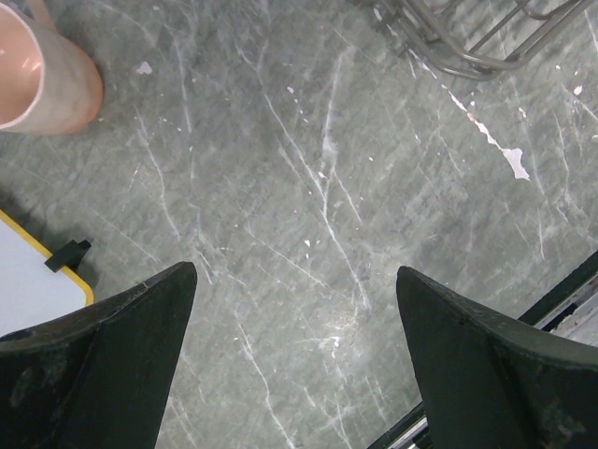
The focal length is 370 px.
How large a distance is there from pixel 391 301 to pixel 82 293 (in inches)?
11.76

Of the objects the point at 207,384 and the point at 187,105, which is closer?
the point at 187,105

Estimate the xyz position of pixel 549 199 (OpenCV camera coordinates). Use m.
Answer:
(0.244, -0.026, 0.350)

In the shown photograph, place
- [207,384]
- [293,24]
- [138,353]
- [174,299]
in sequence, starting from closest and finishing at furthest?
[138,353]
[174,299]
[293,24]
[207,384]

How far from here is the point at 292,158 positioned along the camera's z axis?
1.137ft

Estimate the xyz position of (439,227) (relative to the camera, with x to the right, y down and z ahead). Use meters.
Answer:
(0.138, 0.001, 0.356)

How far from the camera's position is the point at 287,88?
0.335m

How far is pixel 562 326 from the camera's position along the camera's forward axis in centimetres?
37.2

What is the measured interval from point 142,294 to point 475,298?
35.3 centimetres

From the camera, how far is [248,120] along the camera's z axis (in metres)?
0.341

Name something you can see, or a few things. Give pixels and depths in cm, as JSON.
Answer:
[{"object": "pale pink cup", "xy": [43, 79], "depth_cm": 25.2}]

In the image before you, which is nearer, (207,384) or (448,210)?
(448,210)

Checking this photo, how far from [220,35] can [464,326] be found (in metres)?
0.325

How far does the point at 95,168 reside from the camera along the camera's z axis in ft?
1.149

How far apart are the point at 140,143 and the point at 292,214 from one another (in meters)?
0.160

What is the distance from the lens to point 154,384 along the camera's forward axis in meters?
0.104

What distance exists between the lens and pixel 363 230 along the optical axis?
14.09 inches

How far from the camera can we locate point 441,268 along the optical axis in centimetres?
36.4
